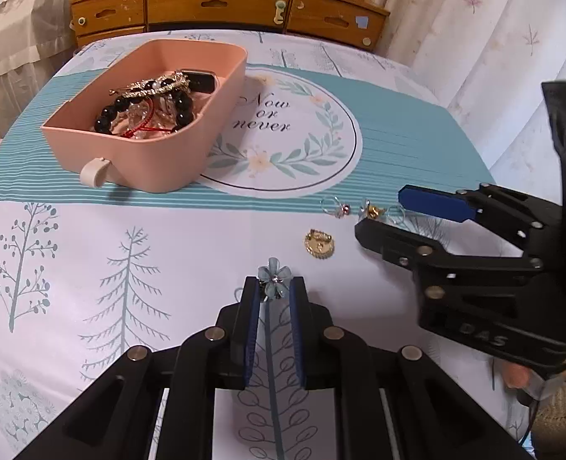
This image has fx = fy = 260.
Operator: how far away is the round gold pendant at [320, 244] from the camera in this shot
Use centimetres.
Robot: Approximately 17 centimetres.
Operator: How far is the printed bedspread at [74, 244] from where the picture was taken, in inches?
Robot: Approximately 5 inches.
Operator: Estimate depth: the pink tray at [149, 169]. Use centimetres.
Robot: Approximately 14 centimetres.
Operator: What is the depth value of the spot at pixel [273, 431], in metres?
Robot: Approximately 0.11 metres.
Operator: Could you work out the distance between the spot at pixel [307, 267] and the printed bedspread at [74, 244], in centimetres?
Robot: Approximately 16 centimetres.
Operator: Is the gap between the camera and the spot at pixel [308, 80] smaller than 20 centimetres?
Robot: No.
